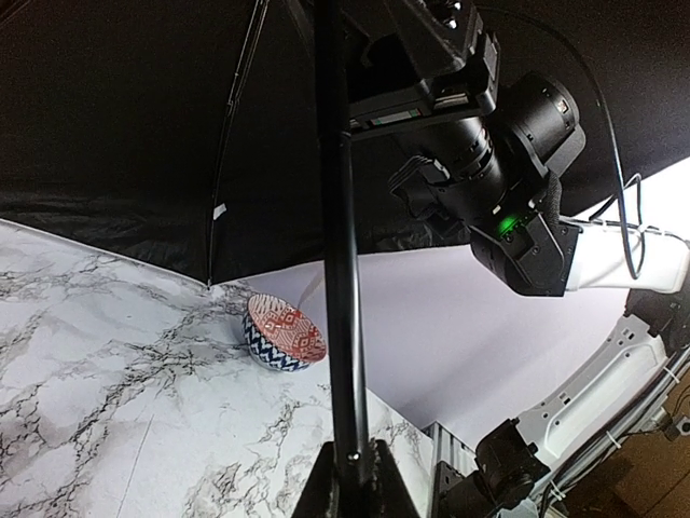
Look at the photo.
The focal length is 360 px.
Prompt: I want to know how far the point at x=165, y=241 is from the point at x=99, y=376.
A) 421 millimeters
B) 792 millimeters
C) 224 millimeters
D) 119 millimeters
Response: C

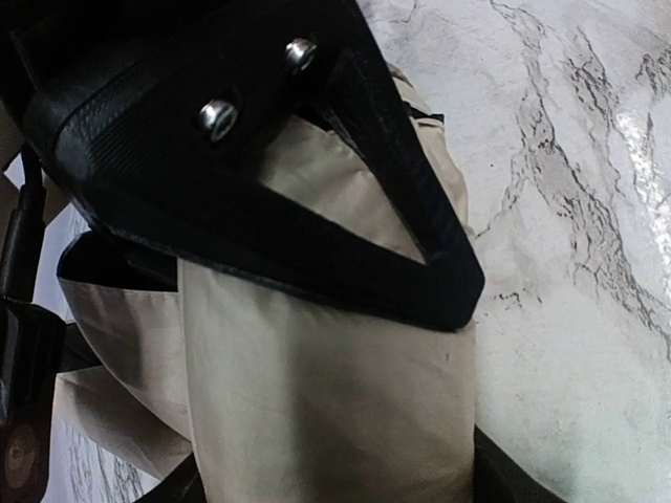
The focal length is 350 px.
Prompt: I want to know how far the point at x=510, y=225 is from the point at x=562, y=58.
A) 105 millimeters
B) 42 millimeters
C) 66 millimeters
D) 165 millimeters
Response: C

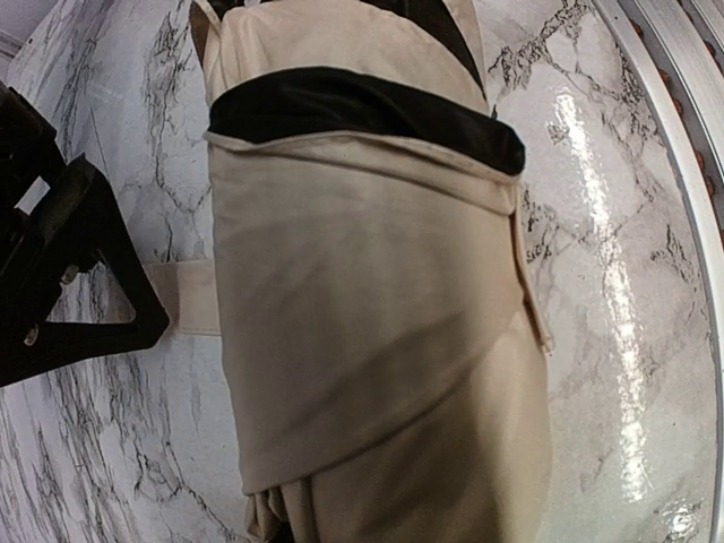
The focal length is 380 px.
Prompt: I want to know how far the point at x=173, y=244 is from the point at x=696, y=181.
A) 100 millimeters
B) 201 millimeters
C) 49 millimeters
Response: B

